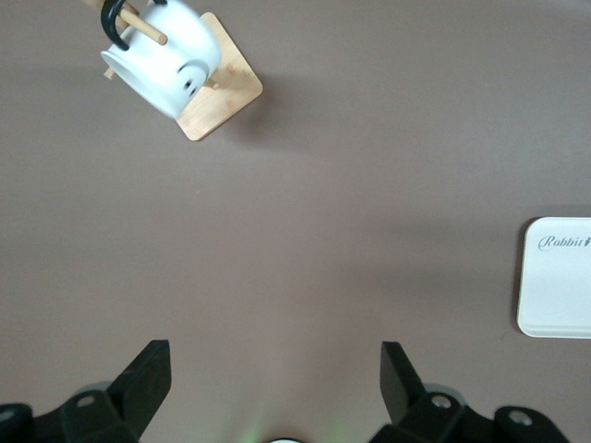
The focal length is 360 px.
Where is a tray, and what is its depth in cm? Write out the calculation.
Position in the image: (558, 278)
Edge pixels: (553, 217), (553, 338)
Apparent size = 338 − 217 = 121 px
Physical size ≈ 22.3 cm
Depth = focal length × physical size / apparent size = 360 × 22.3 / 121 = 66.3 cm
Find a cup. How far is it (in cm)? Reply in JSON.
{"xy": [166, 55], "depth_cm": 32.9}
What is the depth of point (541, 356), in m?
0.659
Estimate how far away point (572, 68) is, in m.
0.588
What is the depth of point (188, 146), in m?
0.646
